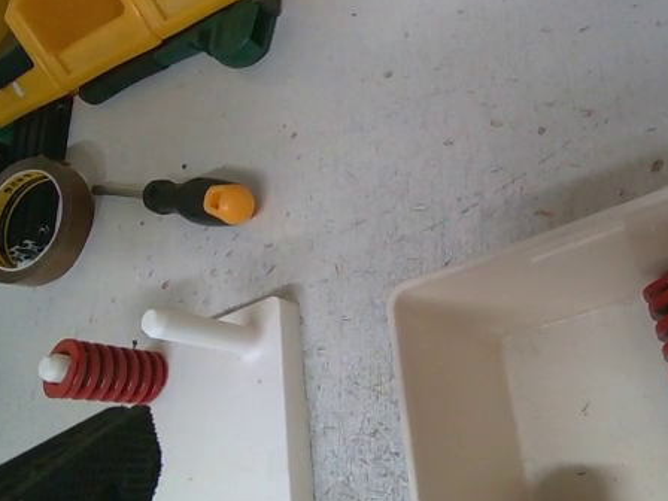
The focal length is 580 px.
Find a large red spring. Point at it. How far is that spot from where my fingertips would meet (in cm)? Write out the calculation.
Where the fingertips would meet: at (420, 428), depth ≈ 9.6 cm
Large red spring: at (109, 373), depth ≈ 28.5 cm
Forward = object depth − fingertip depth = 28.5 − 9.6 = 18.9 cm
Right of the fingertips ≈ -15.3 cm
Down from the fingertips ≈ 3.9 cm
Total distance = √(forward² + right² + down²) = √(18.9² + (-15.3)² + 3.9²) = 24.6 cm
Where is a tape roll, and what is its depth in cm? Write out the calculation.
Position in the image: (12, 260)
Opposite edges: (11, 283), (54, 163)
Size in pixels = √((54 − 11)² + (283 − 163)²) = 127 px
Real size ≈ 9.4 cm
Depth = focal length × real size ÷ size in pixels = 580 × 9.4 ÷ 127 = 42.9 cm
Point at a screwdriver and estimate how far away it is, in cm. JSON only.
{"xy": [208, 202], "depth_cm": 32.3}
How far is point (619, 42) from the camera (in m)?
0.250
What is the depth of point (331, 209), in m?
0.310
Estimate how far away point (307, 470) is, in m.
0.265
